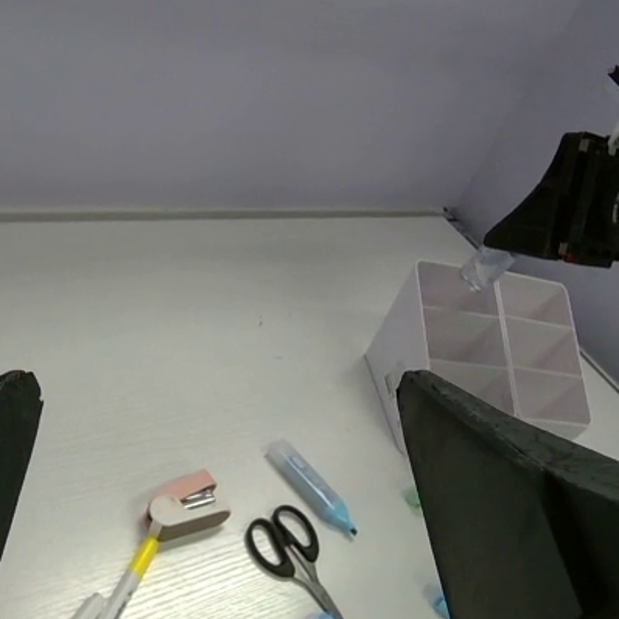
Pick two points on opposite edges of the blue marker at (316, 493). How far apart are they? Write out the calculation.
Actual size: about 10.4 cm
Endpoints: (271, 444), (355, 534)
Size in pixels = sqrt((355 - 271)^2 + (534 - 444)^2) = 123 px
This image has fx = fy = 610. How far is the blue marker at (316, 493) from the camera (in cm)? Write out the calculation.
Distance from the camera = focal length * actual size / size in pixels = 610 * 10.4 / 123 = 51.6 cm
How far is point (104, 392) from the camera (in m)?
0.548
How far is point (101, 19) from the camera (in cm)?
61.5
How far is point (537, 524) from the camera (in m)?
0.082
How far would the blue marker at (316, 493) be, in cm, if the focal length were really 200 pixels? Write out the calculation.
Distance from the camera = focal length * actual size / size in pixels = 200 * 10.4 / 123 = 16.9 cm
